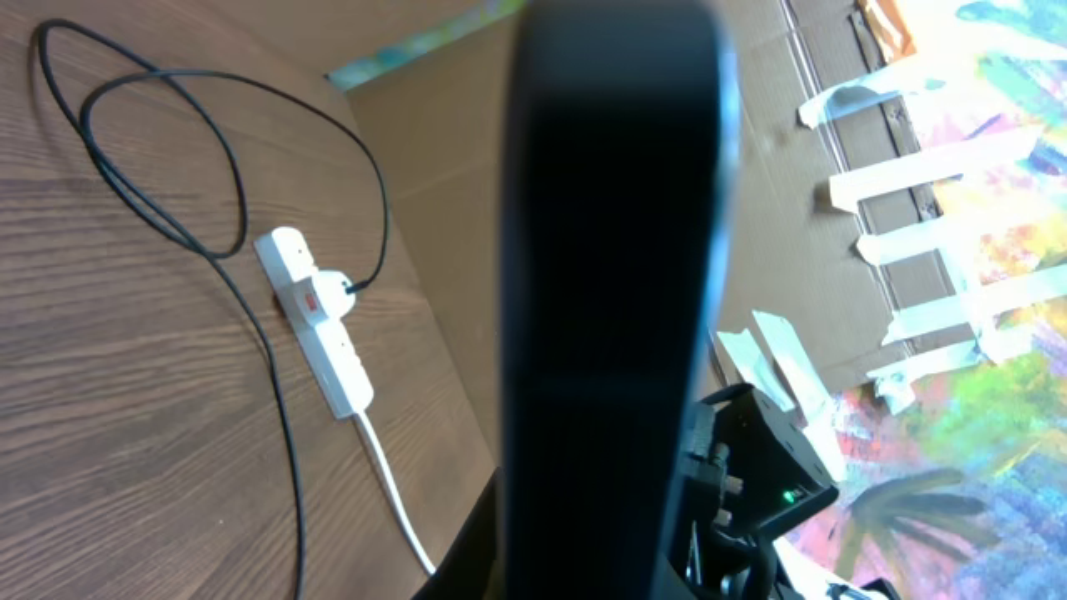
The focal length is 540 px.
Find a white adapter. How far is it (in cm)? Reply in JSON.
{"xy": [317, 300], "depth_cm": 52.7}
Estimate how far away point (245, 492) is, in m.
0.409
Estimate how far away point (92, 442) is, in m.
0.313
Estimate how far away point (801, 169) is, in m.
0.882
